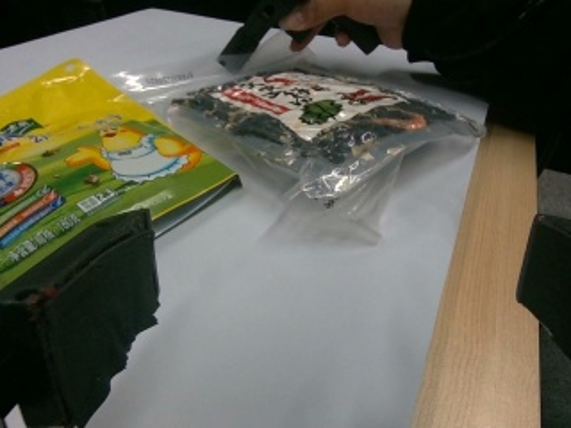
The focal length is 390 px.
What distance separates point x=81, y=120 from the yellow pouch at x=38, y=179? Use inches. 3.4
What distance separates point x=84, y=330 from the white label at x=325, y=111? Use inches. 9.1
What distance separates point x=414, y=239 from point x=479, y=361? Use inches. 2.6
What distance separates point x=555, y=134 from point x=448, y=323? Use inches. 9.8
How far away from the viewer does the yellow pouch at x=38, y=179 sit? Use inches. 8.3
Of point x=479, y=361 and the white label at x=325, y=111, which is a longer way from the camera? white label at x=325, y=111
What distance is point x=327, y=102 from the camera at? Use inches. 10.9
